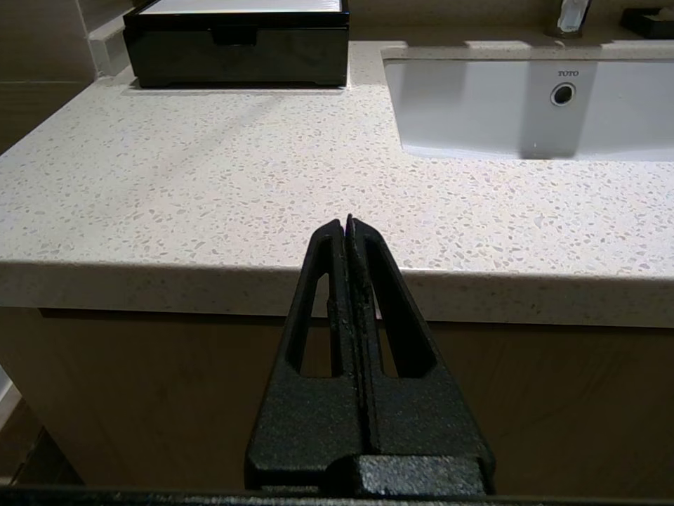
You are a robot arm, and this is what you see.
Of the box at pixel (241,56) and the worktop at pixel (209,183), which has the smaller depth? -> worktop
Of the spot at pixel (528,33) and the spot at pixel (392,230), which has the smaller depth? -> spot at pixel (392,230)
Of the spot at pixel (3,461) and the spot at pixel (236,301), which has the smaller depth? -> spot at pixel (236,301)
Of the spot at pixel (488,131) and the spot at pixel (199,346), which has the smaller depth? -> spot at pixel (199,346)
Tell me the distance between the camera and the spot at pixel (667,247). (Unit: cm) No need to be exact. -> 27
